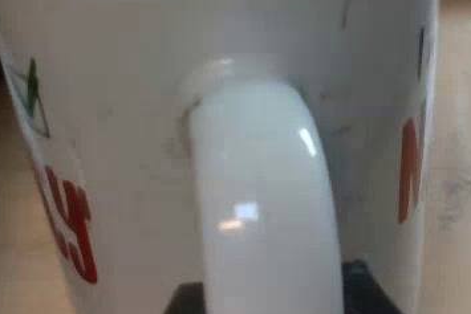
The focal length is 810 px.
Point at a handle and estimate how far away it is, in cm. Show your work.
Location: (273, 284)
Endpoints: (205, 275), (339, 263)
Size in the image = √((339 − 205)² + (275 − 263)²) = 135 px
Actual size ≈ 1.6 cm
Distance = focal length × actual size ÷ size in the image = 810 × 1.6 ÷ 135 = 9.6 cm
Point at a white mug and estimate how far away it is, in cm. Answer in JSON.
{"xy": [211, 11], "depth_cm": 11.0}
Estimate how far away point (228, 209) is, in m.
0.091
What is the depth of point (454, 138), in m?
0.290
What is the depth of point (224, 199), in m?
0.092
